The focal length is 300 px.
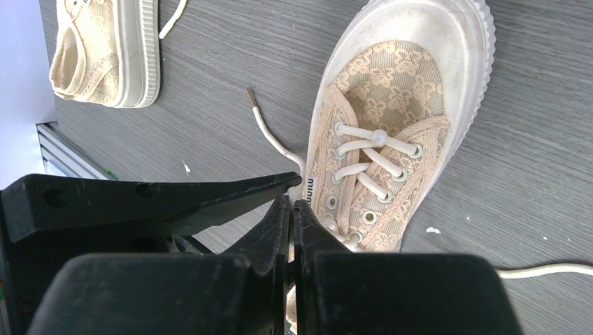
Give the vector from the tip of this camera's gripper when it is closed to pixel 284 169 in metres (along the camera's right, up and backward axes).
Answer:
(-0.010, 0.016, -0.141)

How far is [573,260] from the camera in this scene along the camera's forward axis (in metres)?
0.19

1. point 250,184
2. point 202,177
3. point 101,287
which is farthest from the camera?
point 202,177

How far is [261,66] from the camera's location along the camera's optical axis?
0.27m

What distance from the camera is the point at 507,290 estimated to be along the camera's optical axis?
218 mm

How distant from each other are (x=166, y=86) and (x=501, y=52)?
31.6cm

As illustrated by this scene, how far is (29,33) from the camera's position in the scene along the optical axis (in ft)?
1.59

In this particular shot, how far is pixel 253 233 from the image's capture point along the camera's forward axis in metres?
0.10

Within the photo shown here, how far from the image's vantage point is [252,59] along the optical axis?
270 mm

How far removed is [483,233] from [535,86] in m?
0.10

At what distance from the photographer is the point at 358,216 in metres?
0.19

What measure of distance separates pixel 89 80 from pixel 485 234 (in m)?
0.37

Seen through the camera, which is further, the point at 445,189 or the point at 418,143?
the point at 445,189

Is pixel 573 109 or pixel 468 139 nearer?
pixel 573 109

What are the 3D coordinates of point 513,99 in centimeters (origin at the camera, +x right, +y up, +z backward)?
(13.0, 4.2, -18.1)

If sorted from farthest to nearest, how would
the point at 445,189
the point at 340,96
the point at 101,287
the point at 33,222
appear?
the point at 445,189, the point at 340,96, the point at 33,222, the point at 101,287

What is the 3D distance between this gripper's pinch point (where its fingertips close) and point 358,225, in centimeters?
5.9

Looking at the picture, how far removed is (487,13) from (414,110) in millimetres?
59

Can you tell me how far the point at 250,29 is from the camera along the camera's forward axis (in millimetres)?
260

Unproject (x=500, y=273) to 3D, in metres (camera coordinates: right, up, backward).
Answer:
(0.144, -0.075, -0.213)

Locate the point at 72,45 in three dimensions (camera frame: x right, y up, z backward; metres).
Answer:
(-0.213, 0.116, -0.282)

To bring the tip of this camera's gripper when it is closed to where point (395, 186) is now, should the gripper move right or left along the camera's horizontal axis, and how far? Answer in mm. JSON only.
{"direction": "right", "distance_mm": 61}

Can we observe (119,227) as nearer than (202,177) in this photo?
Yes

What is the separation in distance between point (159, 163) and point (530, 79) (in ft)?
1.28

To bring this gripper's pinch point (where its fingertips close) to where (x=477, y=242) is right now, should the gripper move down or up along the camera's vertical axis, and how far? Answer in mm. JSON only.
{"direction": "down", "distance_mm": 37}

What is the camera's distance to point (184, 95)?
0.33 m

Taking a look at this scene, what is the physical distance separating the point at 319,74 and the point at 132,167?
0.33m
